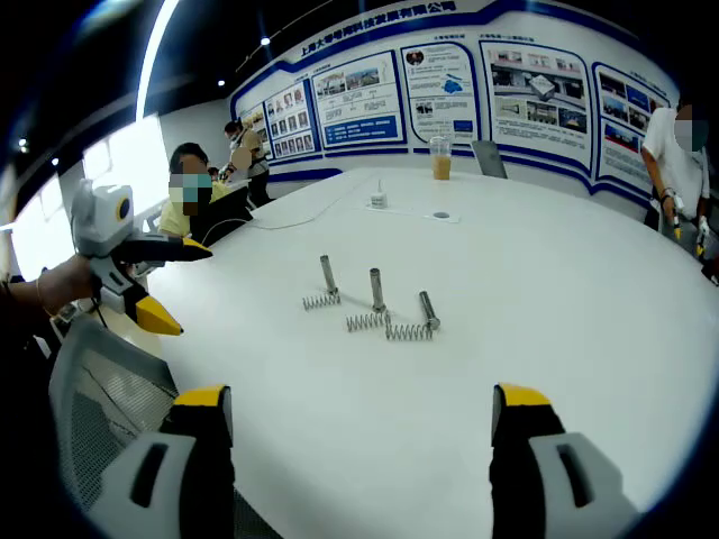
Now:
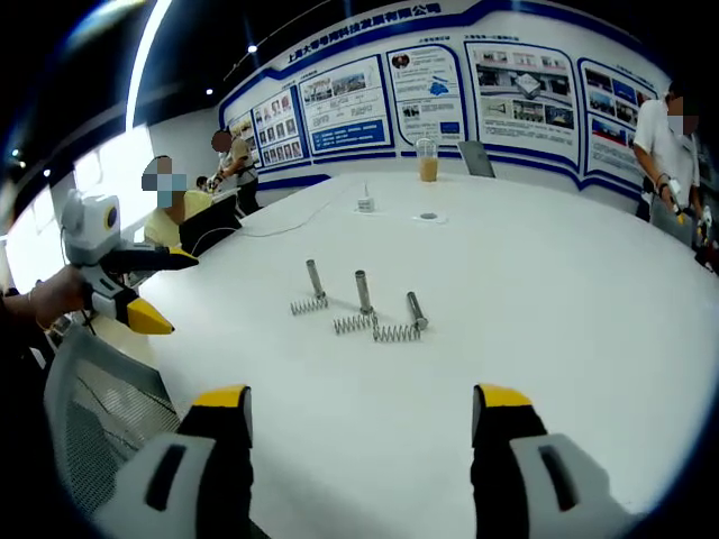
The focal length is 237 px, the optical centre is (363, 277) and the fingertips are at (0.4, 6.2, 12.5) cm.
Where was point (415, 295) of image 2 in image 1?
[427, 294]
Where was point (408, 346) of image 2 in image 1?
[419, 345]
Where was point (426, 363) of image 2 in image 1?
[437, 362]
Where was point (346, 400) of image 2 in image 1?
[356, 398]
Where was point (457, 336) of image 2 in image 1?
[468, 336]
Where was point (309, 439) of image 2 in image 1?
[316, 436]
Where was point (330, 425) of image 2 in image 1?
[339, 422]
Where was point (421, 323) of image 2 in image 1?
[433, 323]
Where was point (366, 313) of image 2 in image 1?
[379, 311]
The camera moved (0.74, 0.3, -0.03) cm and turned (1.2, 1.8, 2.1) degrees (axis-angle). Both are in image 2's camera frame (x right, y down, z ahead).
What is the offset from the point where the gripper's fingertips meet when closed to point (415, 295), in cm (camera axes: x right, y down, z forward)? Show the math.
Same point in image 1: (427, 294)
Lens distortion: small
Without the rotation = (427, 294) rotated by (-1.2, -1.8, -2.1) degrees = (420, 297)
Shift in x = 420 - 415 = 5 px, too small to triangulate
Estimated depth ~ 29.2 cm
Right of the camera = (x - centre x) * depth / focal length = (415 - 363) * 29.2 / 237 = 6.4 cm
Down from the camera = (y - centre y) * depth / focal length = (295 - 277) * 29.2 / 237 = 2.2 cm
From the fingertips = (right, down, depth) - fingertips = (6.4, 2.2, 29.2) - (0.4, 6.2, 12.5) = (6.0, -4.0, 16.7) cm
If I closed now, would that point be between the fingertips? no
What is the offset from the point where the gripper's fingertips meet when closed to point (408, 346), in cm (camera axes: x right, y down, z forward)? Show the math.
Same point in image 1: (419, 345)
Lens distortion: small
Without the rotation = (419, 345) rotated by (-1.2, -1.8, -2.1) degrees = (414, 348)
Shift in x = 414 - 408 = 6 px, too small to triangulate
Estimated depth ~ 24.1 cm
Right of the camera ~ 4.8 cm
Down from the camera ~ 7.3 cm
From the fingertips = (right, down, depth) - fingertips = (4.8, 7.3, 24.1) - (0.4, 6.2, 12.5) = (4.4, 1.1, 11.6) cm
If I closed now, would that point be between the fingertips? no
